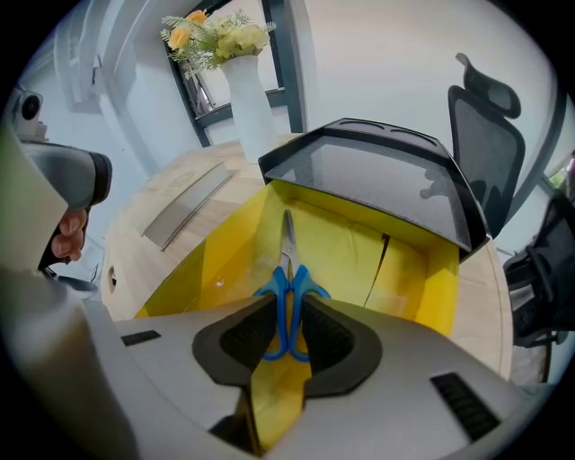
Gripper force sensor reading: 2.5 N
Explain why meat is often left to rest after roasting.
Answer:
Resting lets the juices settle back through the meat, so less is lost when it is carved.
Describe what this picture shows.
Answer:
A gripper is positioned over blue-handled scissors in an open yellow box on a wooden table, with a vase of flowers and office chairs in the background.
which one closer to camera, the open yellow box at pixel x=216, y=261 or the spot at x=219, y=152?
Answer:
The open yellow box at pixel x=216, y=261
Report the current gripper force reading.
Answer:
The gripper force reading is 2.5 N.
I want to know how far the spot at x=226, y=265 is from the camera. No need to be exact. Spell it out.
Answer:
One hundred forty-one millimetres
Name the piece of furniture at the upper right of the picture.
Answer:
A black office chair
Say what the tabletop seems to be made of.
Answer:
Light-coloured wood
